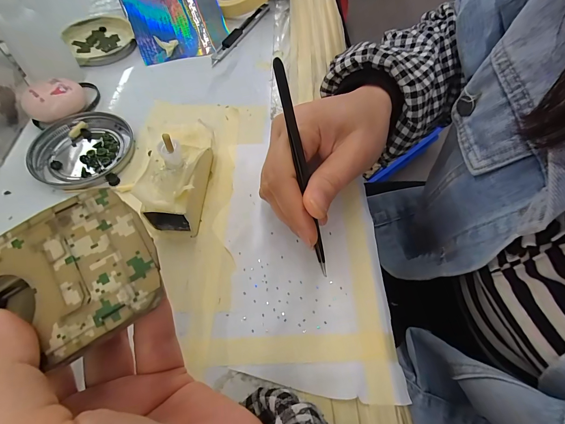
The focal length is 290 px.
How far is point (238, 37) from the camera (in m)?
0.337
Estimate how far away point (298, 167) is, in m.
0.170
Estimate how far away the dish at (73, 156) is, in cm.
24.3
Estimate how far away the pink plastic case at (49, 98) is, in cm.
25.9
